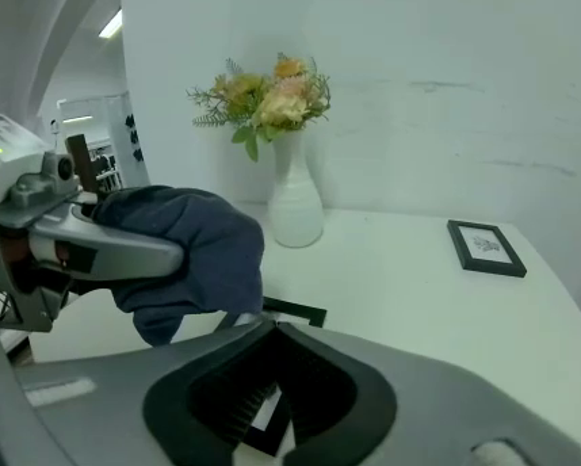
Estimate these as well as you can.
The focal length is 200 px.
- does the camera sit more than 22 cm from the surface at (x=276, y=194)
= Yes.
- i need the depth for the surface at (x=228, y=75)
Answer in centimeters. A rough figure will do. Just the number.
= 44
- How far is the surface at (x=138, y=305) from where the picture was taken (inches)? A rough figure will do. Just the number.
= 5
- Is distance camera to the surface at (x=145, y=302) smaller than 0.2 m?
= Yes.
